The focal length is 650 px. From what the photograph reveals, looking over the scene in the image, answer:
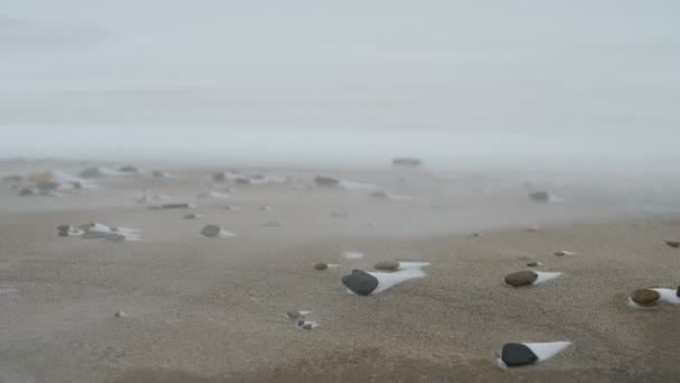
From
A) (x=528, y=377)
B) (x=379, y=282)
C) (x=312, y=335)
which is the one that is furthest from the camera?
(x=379, y=282)

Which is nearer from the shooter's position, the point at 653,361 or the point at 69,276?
the point at 653,361

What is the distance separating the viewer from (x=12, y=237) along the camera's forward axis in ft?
10.1

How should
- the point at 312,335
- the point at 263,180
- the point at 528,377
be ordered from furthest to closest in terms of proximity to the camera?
the point at 263,180 → the point at 312,335 → the point at 528,377

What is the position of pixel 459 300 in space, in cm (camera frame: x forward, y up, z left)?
(215, -36, -39)

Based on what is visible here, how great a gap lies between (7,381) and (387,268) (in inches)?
52.2

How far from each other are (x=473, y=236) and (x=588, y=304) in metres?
1.09

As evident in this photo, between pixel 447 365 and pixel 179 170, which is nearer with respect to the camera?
pixel 447 365

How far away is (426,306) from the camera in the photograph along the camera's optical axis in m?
2.11

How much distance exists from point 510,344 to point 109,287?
4.64 feet

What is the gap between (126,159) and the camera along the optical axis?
7840mm

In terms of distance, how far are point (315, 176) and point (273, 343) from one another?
406 cm

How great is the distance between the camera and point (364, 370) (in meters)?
1.68

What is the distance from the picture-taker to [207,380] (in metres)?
1.65

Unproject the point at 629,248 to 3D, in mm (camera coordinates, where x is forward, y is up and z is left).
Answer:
(2781, -240, -1228)

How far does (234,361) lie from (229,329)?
211 millimetres

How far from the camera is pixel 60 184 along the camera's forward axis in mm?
4984

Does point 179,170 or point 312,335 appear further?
point 179,170

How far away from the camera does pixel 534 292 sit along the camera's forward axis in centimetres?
216

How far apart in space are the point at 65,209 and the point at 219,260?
5.51ft

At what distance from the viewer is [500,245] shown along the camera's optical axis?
290cm

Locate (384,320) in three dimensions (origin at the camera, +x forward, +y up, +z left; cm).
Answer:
(199, -39, -13)

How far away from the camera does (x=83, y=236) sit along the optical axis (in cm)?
307
